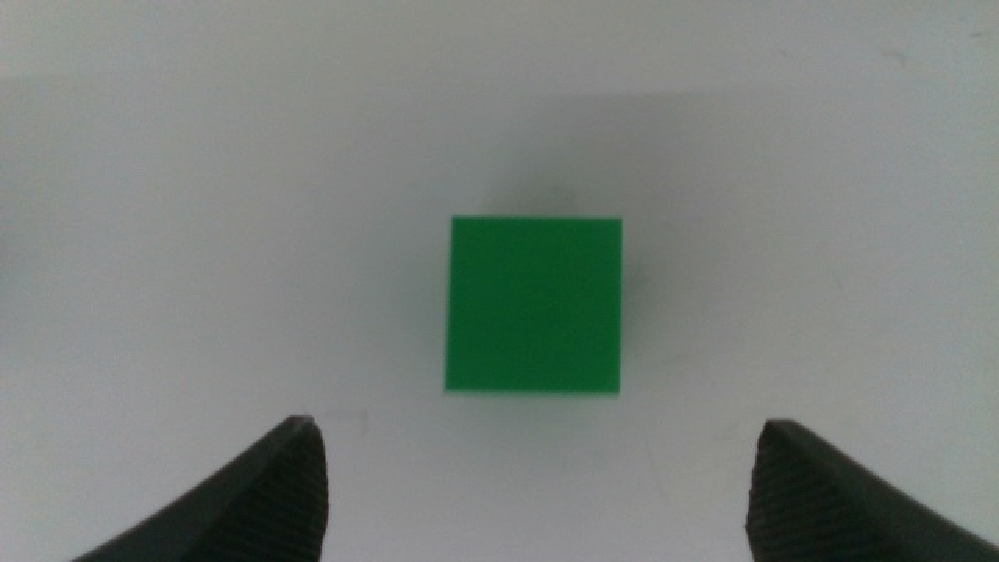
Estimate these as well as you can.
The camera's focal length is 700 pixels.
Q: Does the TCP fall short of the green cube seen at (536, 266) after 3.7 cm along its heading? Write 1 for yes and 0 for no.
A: 1
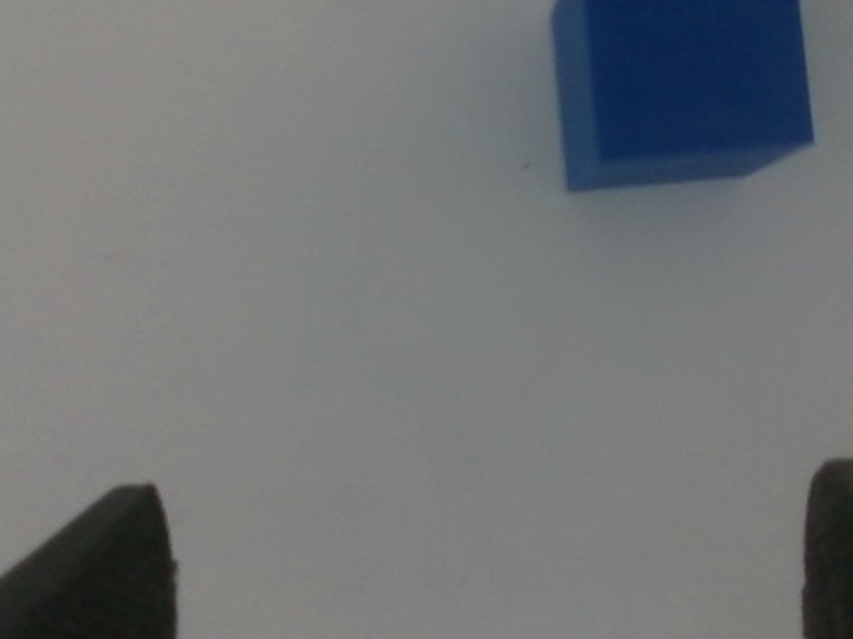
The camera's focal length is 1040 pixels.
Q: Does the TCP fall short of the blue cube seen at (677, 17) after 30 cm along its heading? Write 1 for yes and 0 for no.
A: 0
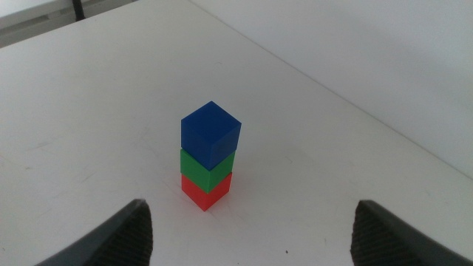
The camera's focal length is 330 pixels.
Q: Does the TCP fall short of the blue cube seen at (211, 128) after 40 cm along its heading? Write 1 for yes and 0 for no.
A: 0
